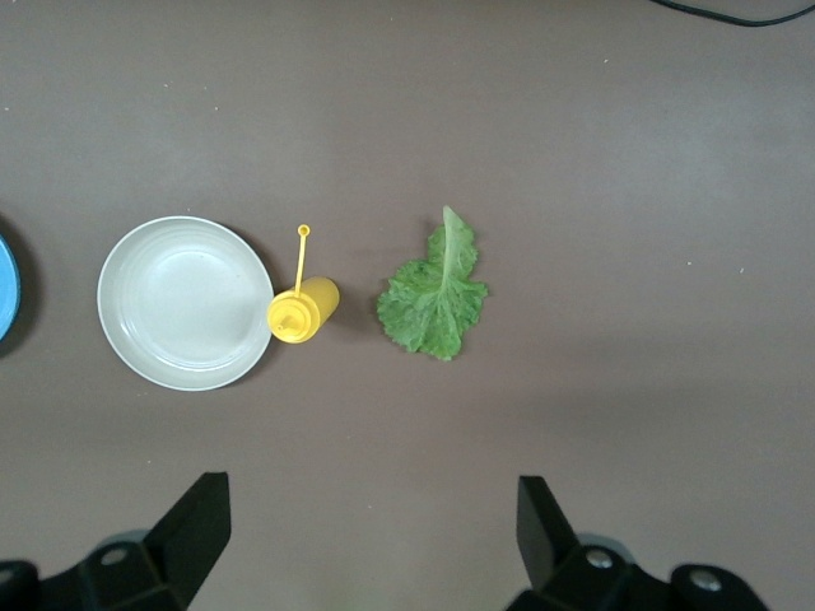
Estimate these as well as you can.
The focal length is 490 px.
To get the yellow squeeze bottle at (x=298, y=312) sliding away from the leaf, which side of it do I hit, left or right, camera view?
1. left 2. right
2
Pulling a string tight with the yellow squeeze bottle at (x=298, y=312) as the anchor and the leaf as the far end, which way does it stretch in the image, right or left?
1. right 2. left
1
